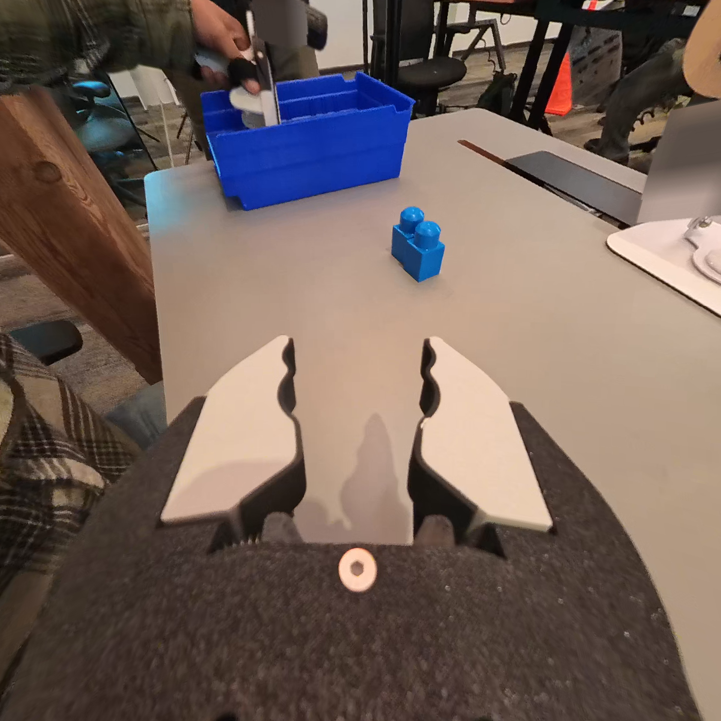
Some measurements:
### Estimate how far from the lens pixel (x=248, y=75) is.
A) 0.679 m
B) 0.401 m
B

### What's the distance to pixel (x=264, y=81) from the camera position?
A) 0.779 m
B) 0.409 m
B

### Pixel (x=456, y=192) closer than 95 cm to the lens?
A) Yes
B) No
A

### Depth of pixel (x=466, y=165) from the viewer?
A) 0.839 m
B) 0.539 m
B

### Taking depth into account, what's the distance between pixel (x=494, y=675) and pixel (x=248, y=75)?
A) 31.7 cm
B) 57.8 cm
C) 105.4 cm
B

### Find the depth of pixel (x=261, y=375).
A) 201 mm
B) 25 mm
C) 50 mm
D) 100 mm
D

